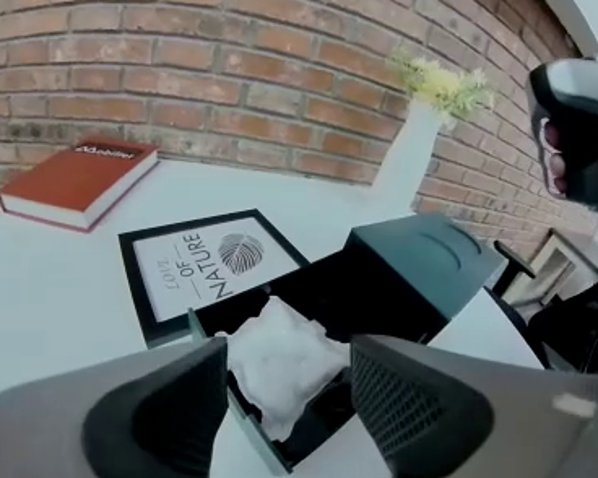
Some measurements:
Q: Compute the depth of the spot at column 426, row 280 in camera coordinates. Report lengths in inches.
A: 10.0 in
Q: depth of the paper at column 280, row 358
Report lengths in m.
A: 0.190 m
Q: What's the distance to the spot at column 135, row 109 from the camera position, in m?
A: 0.396 m
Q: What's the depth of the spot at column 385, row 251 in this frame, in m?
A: 0.282 m
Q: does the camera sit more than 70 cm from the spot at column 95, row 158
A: No
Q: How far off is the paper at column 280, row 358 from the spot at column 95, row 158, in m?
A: 0.434 m
